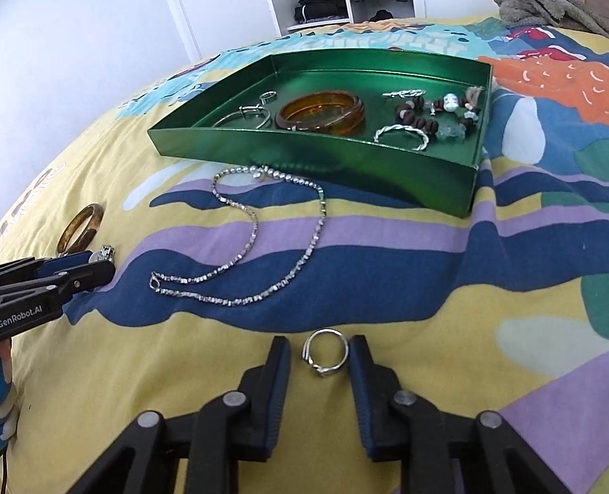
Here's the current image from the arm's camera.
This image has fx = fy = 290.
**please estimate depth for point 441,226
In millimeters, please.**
132 millimeters.

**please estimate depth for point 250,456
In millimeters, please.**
62 millimeters.

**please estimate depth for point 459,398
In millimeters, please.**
77 millimeters.

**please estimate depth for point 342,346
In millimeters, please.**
109 millimeters.

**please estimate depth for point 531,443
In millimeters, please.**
55 millimeters.

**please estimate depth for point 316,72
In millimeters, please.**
333 millimeters.

